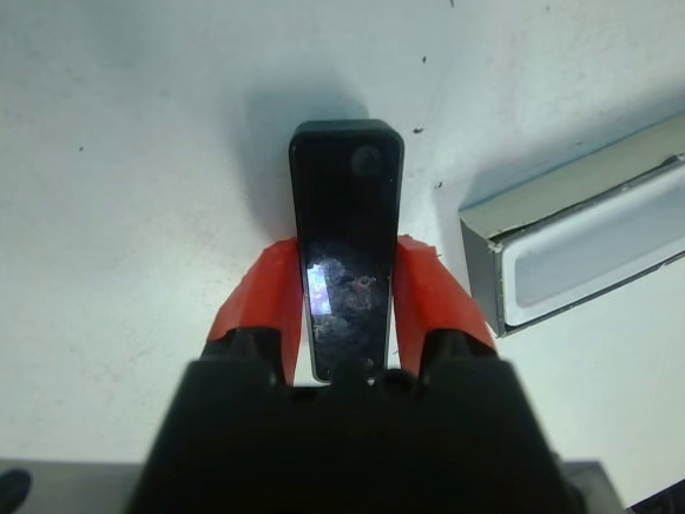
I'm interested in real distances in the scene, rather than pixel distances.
The distance from point column 156, row 34 to point column 637, row 93 is 5.4 inches.
Point column 223, row 80 appears at a camera distance of 3.3 inches.
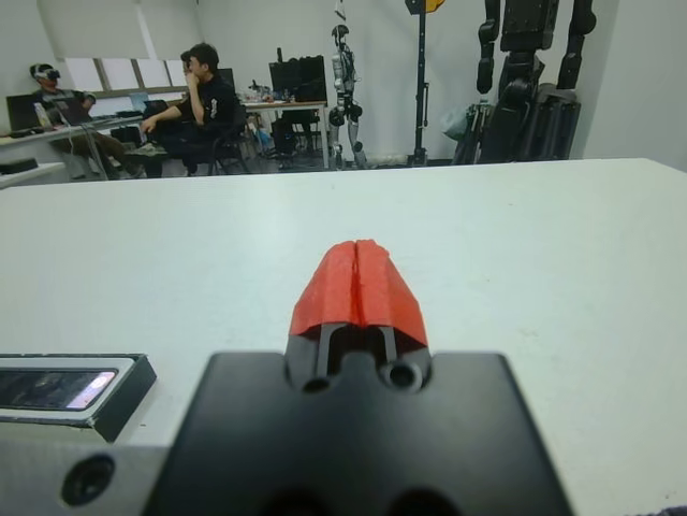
The distance from point column 115, row 216 to point column 268, row 197 is 9.2 inches.
Point column 268, row 197 appears at a camera distance of 21.3 inches.
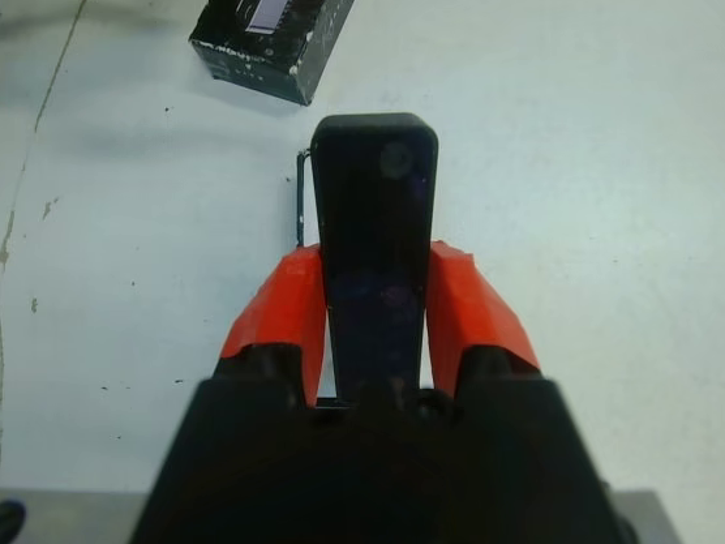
The distance from point column 114, row 175 to point column 201, row 123 is 2.0 inches.
Point column 673, row 5 appears at a camera distance of 7.5 inches.
